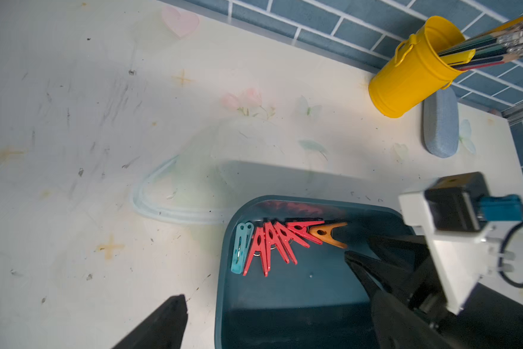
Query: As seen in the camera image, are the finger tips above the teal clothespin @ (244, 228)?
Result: no
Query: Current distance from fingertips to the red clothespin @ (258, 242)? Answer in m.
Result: 0.151
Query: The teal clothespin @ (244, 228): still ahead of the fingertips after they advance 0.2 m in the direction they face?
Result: no
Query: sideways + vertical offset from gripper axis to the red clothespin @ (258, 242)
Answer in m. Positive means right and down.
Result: [-0.025, 0.083]
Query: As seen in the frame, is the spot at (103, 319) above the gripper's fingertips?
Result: no
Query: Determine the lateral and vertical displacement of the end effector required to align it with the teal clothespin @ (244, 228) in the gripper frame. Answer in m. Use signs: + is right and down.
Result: [-0.040, 0.061]
